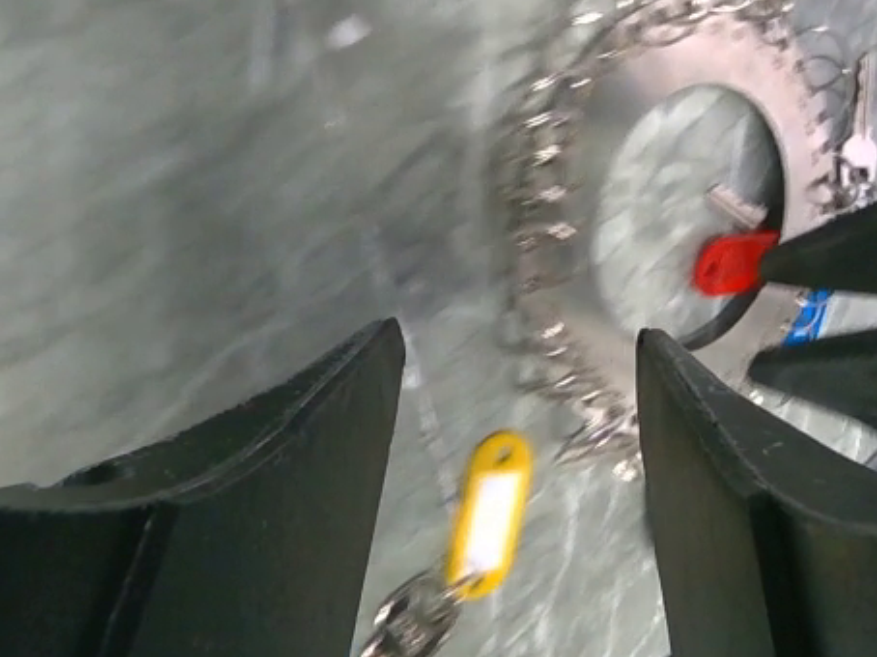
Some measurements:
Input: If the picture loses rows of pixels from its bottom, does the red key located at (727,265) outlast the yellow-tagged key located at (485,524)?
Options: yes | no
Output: yes
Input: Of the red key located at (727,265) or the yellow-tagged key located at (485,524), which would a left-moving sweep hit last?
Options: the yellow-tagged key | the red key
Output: the yellow-tagged key
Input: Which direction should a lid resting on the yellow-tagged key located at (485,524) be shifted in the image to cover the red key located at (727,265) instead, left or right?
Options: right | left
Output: right
